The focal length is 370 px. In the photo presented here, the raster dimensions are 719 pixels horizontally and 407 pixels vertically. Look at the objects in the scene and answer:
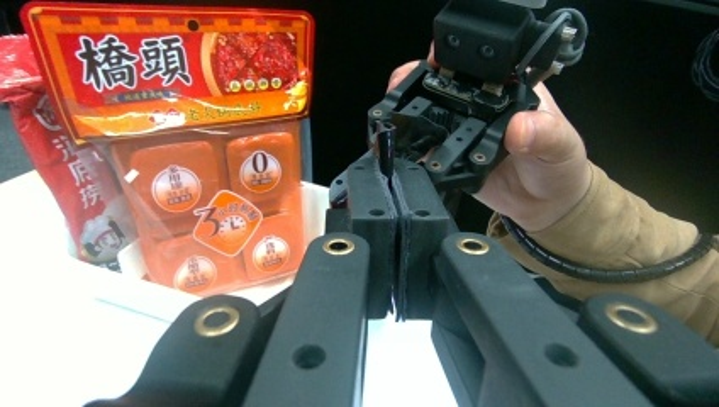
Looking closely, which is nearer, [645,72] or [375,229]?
[375,229]

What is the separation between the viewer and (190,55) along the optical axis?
10.48 inches

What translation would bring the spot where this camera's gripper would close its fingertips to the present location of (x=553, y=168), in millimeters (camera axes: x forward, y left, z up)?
(105, -108, 16)

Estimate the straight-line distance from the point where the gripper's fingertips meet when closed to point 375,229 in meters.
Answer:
0.023

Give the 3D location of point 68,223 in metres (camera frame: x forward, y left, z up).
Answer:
(0.276, 0.220, -0.014)

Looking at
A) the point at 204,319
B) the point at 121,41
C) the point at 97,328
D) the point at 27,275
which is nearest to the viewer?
the point at 204,319

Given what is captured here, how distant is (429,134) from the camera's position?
0.207 m

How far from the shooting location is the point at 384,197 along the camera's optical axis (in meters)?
0.098

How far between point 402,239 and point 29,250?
424 millimetres

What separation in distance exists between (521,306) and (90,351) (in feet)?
1.097

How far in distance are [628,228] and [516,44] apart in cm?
17.6

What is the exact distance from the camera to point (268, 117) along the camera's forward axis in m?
0.308

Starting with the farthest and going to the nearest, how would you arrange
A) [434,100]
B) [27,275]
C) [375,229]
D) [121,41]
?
1. [27,275]
2. [121,41]
3. [434,100]
4. [375,229]

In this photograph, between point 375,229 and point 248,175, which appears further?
point 248,175

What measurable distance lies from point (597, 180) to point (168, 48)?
31.4cm

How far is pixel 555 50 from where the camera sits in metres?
0.204

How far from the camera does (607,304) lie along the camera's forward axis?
2.41 inches

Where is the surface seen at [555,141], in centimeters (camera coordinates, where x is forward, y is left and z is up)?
(19.5, -10.4, 3.3)

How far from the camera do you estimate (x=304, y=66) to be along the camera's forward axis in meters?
0.316

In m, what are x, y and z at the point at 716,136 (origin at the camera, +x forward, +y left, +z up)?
(0.595, -0.581, 0.110)

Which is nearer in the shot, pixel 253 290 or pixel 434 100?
pixel 434 100

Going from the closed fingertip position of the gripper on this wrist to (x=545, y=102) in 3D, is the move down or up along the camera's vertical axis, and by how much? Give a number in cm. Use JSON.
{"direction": "up", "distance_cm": 5.6}

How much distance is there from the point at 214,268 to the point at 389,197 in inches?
10.48

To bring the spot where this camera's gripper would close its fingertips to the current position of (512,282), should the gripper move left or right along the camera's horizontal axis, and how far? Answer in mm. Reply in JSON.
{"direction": "right", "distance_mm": 23}

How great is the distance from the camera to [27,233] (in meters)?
0.372

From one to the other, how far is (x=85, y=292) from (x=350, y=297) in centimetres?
35.7

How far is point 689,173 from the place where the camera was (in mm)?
631
